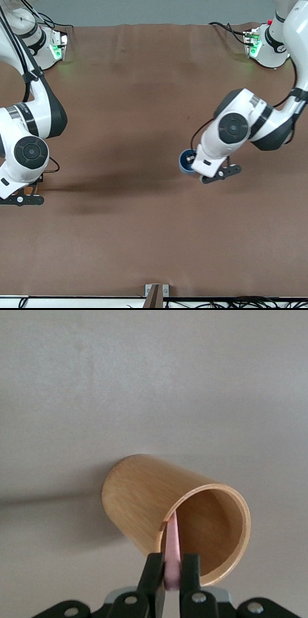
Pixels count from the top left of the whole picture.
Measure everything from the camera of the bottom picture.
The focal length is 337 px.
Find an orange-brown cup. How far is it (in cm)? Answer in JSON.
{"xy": [146, 495], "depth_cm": 25.7}
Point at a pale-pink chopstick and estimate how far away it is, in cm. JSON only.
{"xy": [174, 545], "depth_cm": 17.8}
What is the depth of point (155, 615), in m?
0.127
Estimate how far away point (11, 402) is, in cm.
27.3
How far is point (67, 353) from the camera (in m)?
0.287
